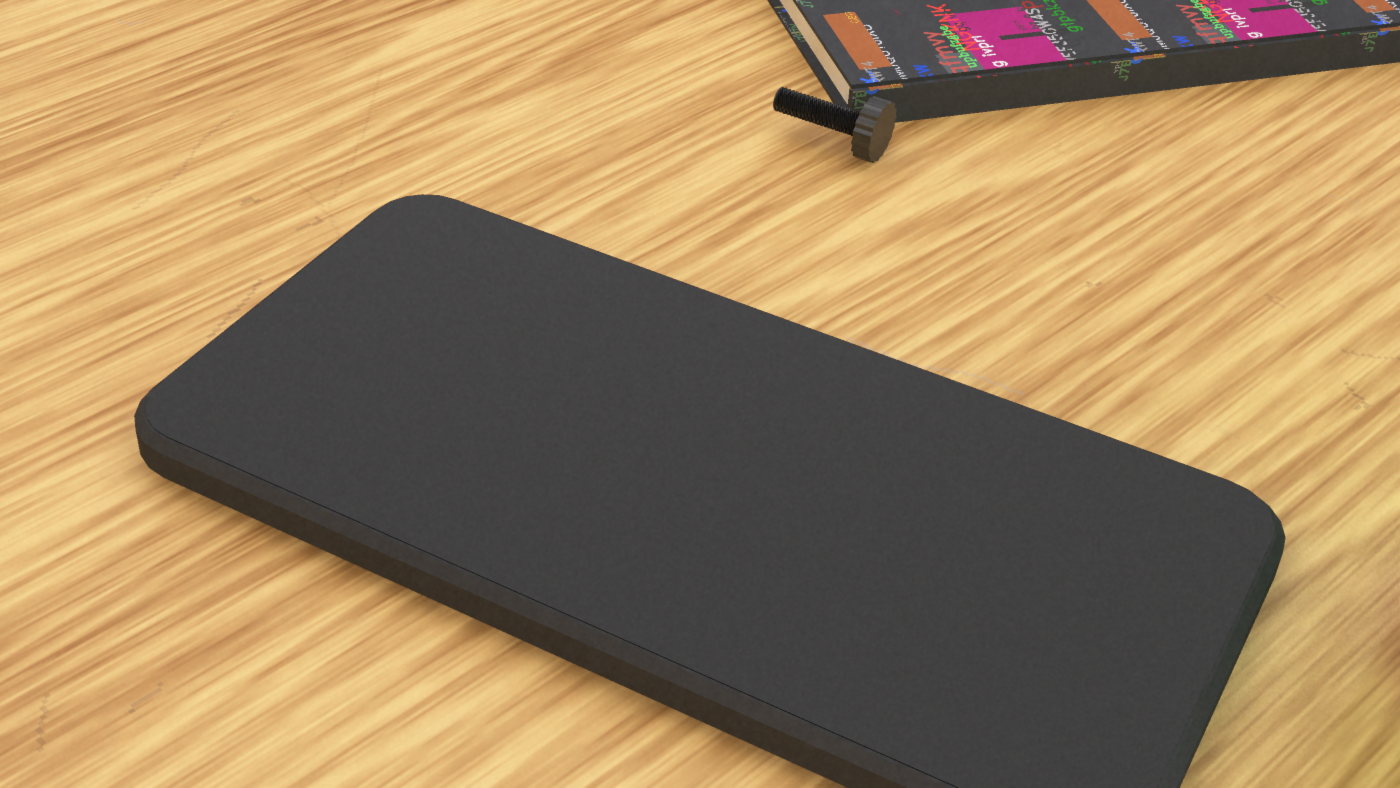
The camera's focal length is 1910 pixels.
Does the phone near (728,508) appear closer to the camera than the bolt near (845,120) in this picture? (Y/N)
Y.
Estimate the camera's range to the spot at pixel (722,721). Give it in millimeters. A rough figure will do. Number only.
250
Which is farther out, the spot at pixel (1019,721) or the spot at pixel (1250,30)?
spot at pixel (1250,30)
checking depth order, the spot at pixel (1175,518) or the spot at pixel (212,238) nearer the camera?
spot at pixel (1175,518)
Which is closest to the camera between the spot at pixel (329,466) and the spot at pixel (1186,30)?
spot at pixel (329,466)
